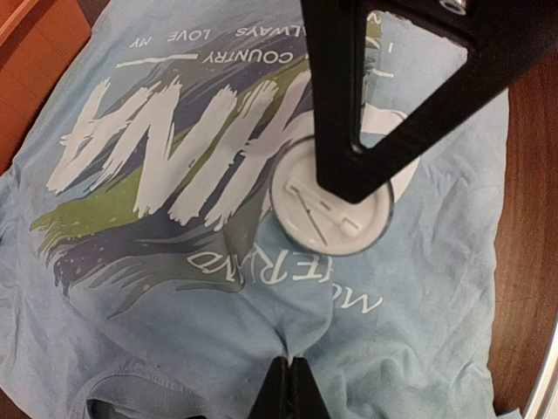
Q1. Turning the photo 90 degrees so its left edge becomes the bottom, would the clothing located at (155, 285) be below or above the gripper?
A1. Below

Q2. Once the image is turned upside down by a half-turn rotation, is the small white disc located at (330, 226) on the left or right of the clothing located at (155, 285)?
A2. Left

